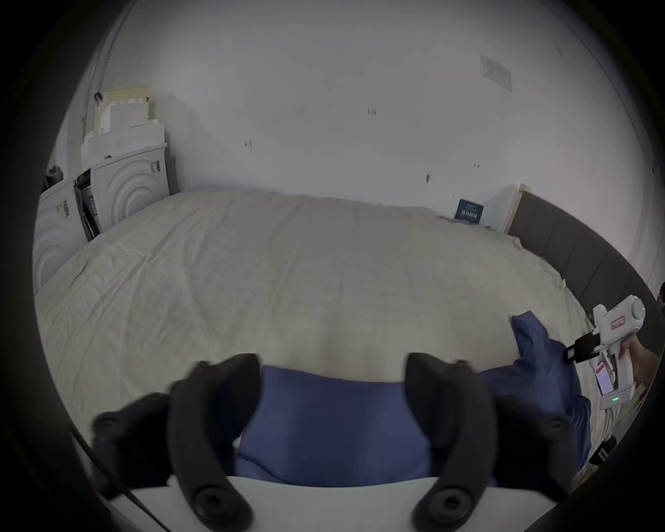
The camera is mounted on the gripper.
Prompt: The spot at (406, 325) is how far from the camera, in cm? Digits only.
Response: 30.6

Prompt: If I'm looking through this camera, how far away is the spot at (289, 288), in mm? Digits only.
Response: 352

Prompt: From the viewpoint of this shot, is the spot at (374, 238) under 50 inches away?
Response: yes

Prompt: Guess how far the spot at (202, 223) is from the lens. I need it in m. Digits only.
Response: 0.547

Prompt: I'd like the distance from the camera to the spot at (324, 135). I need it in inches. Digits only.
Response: 32.7

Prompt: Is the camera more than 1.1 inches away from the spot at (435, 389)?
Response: yes

